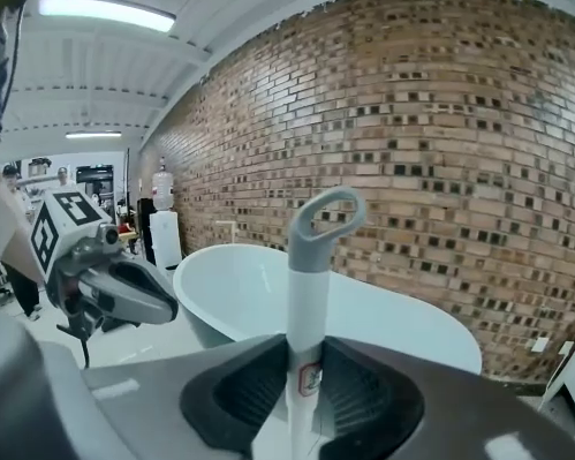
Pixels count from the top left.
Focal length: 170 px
How much deeper does the surface at (347, 122) sit in the image than the surface at (417, 223)? No need to be exact.
=> 14 cm.
Along the viewing direction, how far away is the surface at (401, 248)? No need to be exact.
=> 69 cm.
Quick sanity check: the surface at (264, 273) more than 200 cm out from the camera?
=> No.
Is it the case that the surface at (158, 280) lies farther from the camera than the surface at (252, 249)?
=> No.
Depth of the surface at (424, 261) from the viewer? No need to be exact.
=> 62 cm.
Taking depth into account, what's the distance between the surface at (252, 249) and the surface at (158, 280)? No need to be exact.
=> 90 cm.
